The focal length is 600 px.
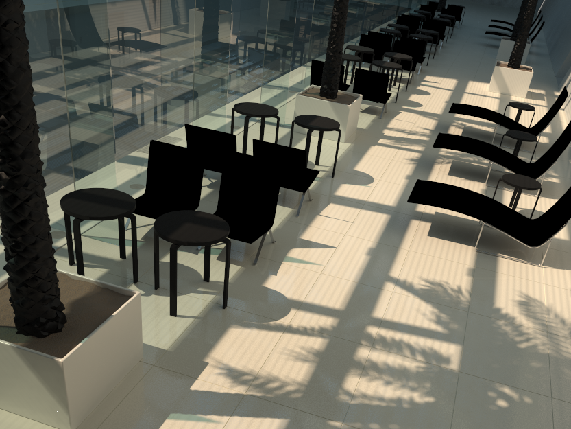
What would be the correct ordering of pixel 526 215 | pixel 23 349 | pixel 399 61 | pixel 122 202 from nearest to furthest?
pixel 23 349 < pixel 122 202 < pixel 526 215 < pixel 399 61

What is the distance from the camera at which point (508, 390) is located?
506 centimetres

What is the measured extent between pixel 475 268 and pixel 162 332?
12.8 feet

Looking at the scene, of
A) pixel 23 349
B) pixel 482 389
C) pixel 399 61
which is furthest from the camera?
pixel 399 61

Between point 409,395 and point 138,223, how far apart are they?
13.0ft

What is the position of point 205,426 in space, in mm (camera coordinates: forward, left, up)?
(4254, 598, -1558)

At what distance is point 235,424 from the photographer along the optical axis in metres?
4.31

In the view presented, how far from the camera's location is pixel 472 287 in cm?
674

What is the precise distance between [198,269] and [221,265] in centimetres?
26

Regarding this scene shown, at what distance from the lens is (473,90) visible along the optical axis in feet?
55.9

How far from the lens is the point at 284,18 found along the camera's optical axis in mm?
11065

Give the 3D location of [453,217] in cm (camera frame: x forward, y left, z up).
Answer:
(861, -238, -4)

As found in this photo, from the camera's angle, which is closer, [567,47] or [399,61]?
[399,61]

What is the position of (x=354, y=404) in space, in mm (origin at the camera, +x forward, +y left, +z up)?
(4663, -558, -1525)

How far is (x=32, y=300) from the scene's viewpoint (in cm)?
395

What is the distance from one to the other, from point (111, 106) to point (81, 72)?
15.5 inches

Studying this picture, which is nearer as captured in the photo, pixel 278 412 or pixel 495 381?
pixel 278 412

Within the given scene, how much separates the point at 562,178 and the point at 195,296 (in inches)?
305

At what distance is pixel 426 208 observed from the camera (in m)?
8.80

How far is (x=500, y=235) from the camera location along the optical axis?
26.9 ft

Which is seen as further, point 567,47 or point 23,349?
point 567,47

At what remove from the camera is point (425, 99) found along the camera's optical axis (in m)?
15.2

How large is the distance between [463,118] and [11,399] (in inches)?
473
